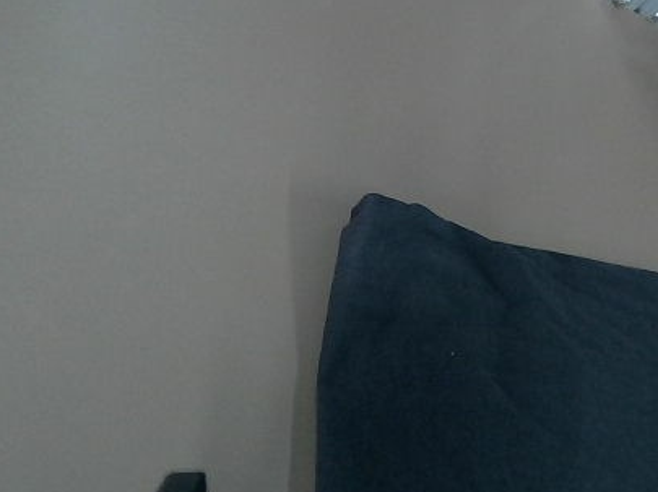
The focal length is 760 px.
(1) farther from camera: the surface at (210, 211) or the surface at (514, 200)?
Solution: surface at (514, 200)
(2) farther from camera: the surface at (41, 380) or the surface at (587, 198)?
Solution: surface at (587, 198)
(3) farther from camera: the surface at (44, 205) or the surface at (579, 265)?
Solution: surface at (579, 265)
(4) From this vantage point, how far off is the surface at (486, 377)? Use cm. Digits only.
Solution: 35.4
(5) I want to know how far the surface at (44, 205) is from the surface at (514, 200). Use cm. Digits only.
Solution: 23.4
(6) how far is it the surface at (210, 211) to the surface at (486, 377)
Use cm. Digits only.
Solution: 14.9
